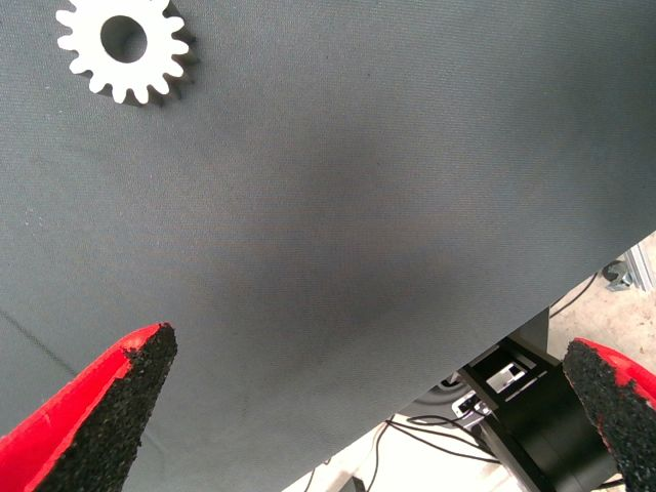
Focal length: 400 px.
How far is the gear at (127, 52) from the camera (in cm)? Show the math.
Physical size ≈ 3.6 cm
Opposite edges: (76, 52), (189, 52)
Apparent size = 189 - 76 = 113 px
Depth = focal length * physical size / apparent size = 400 * 3.6 / 113 = 12.7 cm
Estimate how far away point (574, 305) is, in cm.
133.0
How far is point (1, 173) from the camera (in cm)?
16.0
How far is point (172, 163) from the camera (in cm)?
17.0
